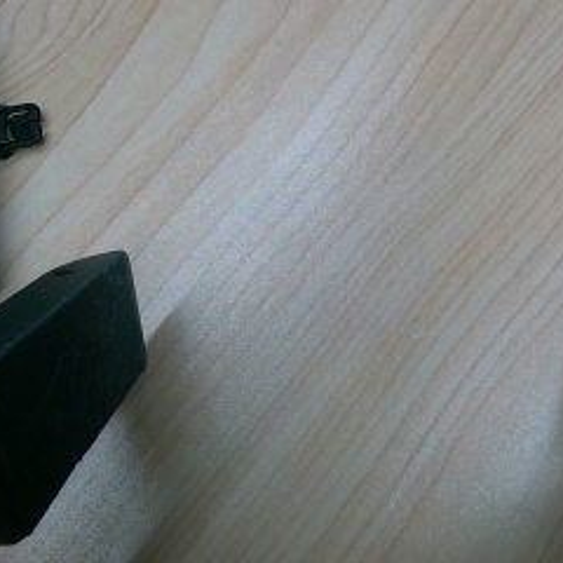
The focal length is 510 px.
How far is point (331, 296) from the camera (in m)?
0.10
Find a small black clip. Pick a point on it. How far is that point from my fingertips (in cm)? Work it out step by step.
Where the fingertips would meet: at (402, 290), depth ~ 11.2 cm
Small black clip: at (5, 130), depth ~ 11.1 cm
Forward = object depth - fingertip depth = 11.1 - 11.2 = -0.1 cm
Right of the fingertips ~ -8.7 cm
Down from the fingertips ~ -3.5 cm
Straight-line distance = sqrt(forward**2 + right**2 + down**2) = sqrt((-0.1)**2 + (-8.7)**2 + (-3.5)**2) = 9.4 cm
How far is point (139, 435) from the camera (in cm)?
9.0
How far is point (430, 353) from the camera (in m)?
0.10
